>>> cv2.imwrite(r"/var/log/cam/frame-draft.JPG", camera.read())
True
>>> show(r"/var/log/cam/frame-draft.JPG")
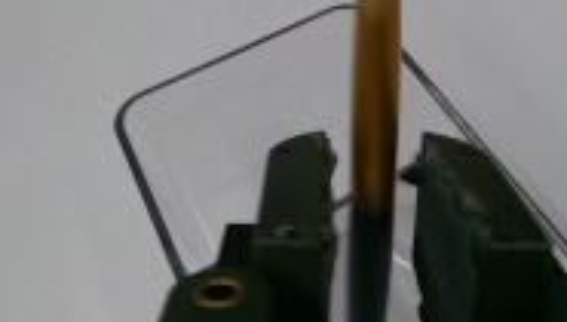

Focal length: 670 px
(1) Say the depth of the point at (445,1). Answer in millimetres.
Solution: 288
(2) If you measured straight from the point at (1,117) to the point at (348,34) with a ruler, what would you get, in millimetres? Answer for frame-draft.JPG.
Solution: 195
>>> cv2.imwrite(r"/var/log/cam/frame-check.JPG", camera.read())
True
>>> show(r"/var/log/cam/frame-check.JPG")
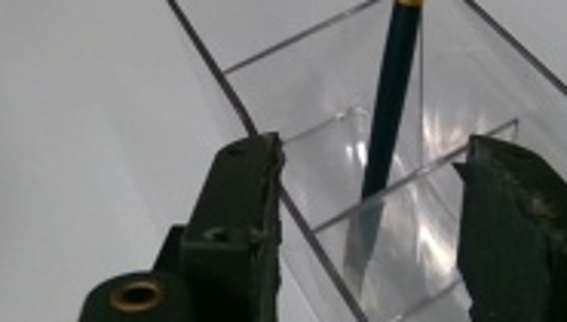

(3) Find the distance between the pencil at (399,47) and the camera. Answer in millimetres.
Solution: 169
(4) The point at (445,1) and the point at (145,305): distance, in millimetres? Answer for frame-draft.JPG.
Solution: 178
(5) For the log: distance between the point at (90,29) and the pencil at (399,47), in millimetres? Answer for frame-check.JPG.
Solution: 204
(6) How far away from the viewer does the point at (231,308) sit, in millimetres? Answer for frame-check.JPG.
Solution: 73
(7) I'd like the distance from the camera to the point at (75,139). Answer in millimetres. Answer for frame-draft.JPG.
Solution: 279
